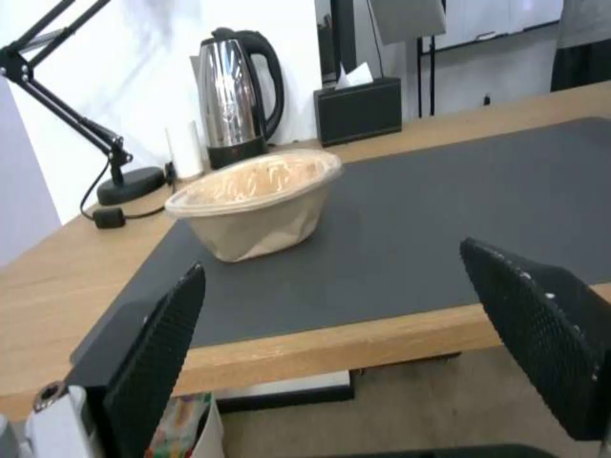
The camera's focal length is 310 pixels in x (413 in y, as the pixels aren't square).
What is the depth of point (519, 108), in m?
0.71
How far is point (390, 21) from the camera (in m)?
1.78
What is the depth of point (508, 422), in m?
1.06
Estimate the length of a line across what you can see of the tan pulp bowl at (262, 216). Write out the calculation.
Actual size ~ 12.4 cm
Edges: (245, 160), (273, 251)
Size in the image = sqrt((273 - 245)**2 + (251 - 160)**2) = 95 px
